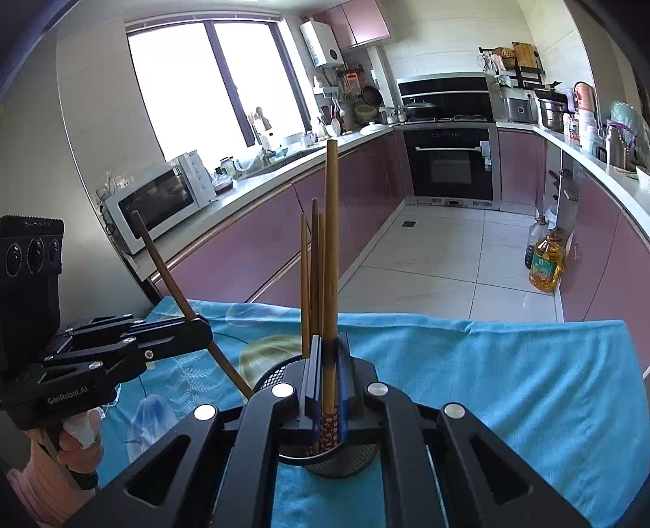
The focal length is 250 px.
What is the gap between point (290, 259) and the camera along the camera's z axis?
1.133m

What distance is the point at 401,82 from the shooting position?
5.932 feet

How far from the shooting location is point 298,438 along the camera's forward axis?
2.63 inches

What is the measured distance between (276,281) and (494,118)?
2.316 metres

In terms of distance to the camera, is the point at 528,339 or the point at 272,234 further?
the point at 272,234

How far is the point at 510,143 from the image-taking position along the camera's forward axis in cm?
131.7

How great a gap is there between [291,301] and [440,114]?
2.117m

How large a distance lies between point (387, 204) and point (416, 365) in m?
1.884

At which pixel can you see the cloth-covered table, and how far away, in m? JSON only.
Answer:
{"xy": [508, 386], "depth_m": 0.190}

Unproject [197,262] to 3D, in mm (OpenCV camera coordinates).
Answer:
(-436, -65, 764)

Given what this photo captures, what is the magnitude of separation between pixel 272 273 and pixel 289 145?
117.6 centimetres

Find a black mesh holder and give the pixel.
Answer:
[341,459]

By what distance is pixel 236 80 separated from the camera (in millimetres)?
1330

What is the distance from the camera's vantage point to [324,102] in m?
1.855

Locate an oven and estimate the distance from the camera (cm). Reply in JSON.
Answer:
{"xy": [449, 163], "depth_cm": 177.6}

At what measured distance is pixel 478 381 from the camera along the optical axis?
21.0cm

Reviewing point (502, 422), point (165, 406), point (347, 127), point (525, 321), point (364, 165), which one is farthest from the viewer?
point (347, 127)

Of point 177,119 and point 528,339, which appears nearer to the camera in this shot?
point 528,339

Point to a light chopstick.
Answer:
(331, 244)

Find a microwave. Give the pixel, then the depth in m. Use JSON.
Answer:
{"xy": [159, 203], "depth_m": 0.759}

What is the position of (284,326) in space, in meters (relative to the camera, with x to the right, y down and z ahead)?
(-0.061, 0.065, 0.354)

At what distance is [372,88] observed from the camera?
6.669 feet
